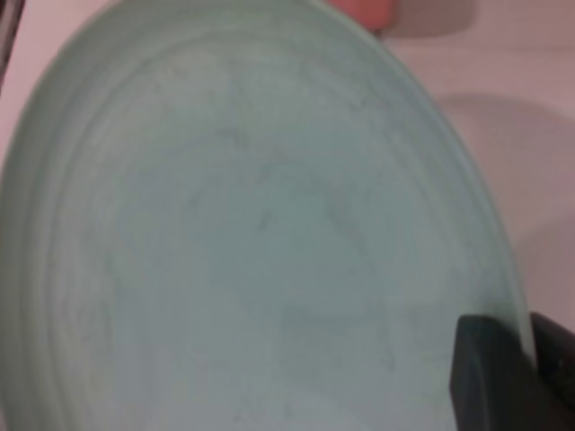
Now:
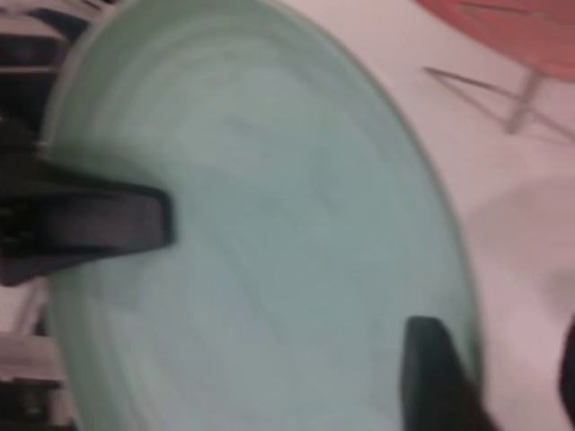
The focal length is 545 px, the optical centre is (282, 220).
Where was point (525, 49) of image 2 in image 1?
out of view
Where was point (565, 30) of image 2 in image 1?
out of view
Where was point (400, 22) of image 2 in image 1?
out of view
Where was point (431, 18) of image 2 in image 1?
out of view
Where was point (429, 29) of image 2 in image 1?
out of view
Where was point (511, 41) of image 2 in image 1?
out of view
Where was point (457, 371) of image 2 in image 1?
on the gripper
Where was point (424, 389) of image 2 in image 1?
on the gripper
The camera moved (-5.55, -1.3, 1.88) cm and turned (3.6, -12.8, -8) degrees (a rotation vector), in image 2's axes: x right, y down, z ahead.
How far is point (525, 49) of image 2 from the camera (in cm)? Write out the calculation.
Same point in image 1: out of view, so can't triangulate
Depth by eye ≈ 34.9 cm
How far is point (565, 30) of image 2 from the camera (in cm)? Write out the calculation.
Same point in image 1: out of view, so can't triangulate
Depth by eye ≈ 32.6 cm
